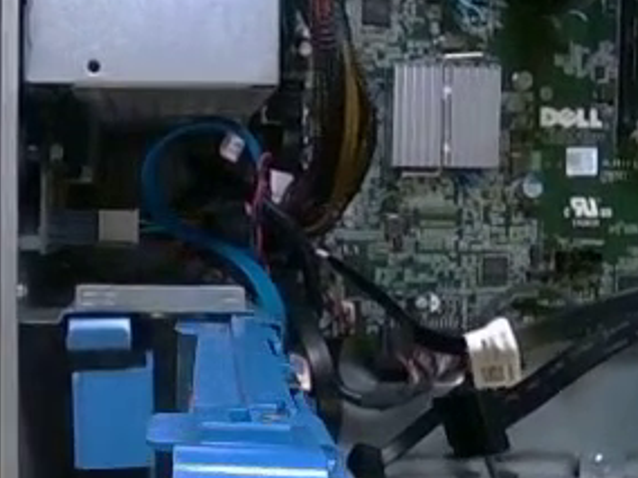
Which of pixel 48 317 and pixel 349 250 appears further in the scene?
pixel 349 250

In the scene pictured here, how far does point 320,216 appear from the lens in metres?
0.309

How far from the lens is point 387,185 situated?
0.375 m

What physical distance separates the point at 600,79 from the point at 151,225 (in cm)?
20.7

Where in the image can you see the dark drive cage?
(41,438)

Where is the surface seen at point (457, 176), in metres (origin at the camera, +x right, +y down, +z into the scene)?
(0.055, -0.026, 0.380)

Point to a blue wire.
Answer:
(210,158)

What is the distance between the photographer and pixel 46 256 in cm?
24.0

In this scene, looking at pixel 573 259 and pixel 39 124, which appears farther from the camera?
pixel 573 259

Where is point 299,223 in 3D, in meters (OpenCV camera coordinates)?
(-0.007, -0.005, 0.307)

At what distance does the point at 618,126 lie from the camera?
1.283ft

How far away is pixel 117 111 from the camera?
0.250 metres

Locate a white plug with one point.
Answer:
(495,355)

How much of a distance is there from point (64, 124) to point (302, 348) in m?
0.099

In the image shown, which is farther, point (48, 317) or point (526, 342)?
point (526, 342)

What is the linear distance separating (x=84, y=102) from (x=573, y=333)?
0.241 meters

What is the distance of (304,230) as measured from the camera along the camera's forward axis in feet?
1.009

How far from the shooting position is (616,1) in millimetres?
388

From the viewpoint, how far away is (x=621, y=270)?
1.296 ft

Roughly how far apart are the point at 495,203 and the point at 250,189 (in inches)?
5.35
